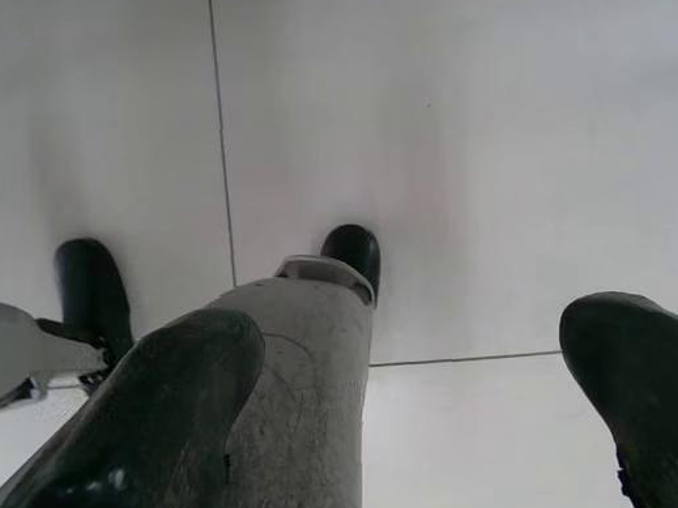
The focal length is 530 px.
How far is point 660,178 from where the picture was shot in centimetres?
53.8

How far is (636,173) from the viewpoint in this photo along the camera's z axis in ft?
1.766

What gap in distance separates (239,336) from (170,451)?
26 millimetres

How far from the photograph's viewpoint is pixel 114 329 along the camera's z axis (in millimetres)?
590

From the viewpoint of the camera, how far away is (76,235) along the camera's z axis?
0.591 m

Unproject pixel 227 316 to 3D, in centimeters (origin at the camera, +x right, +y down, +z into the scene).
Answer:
(-1.9, 1.1, 9.3)

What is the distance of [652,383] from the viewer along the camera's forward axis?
71 mm

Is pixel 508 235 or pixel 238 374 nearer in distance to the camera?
pixel 238 374

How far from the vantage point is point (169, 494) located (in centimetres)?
6.3

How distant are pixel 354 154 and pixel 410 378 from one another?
0.819 ft

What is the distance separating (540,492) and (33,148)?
2.144ft

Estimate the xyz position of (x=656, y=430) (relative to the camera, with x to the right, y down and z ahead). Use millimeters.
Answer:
(42, 23, 68)

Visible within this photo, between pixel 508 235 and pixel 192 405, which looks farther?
pixel 508 235

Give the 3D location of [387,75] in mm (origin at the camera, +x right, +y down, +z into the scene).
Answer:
(50, -182, 547)

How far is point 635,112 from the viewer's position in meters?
0.535

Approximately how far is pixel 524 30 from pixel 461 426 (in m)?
0.421

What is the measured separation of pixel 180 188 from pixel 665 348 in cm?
55.1

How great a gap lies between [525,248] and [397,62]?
235mm

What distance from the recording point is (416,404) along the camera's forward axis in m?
0.582

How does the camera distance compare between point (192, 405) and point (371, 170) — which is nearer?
point (192, 405)

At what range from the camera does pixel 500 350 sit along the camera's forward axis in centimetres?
56.6
